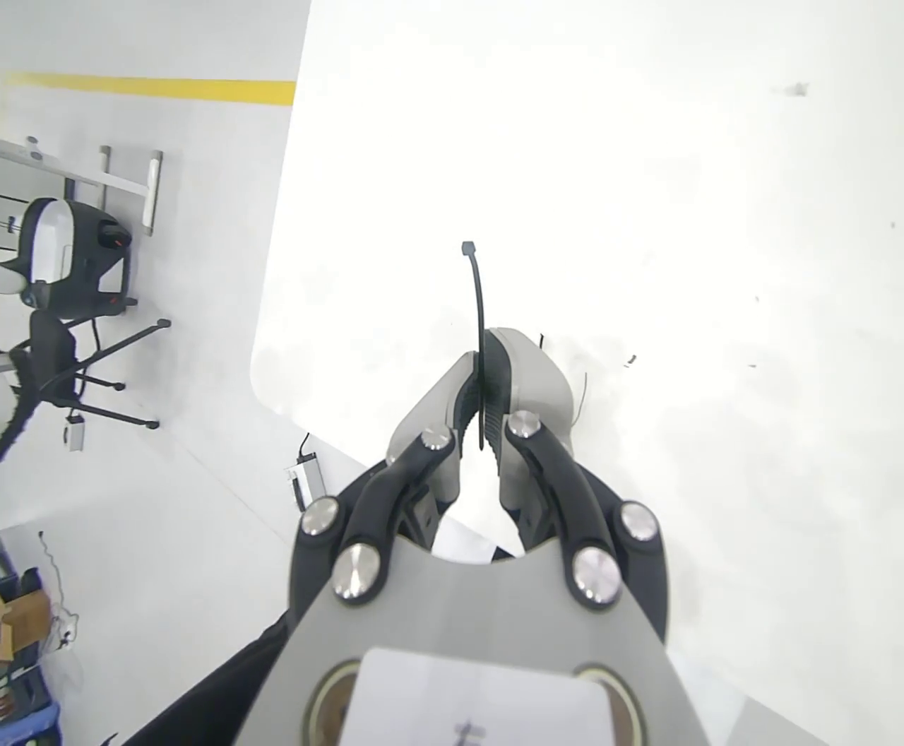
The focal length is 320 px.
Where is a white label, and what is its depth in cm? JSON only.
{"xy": [406, 698], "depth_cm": 4.6}
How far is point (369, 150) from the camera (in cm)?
36.2
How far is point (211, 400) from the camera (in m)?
1.714
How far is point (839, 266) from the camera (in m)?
0.203
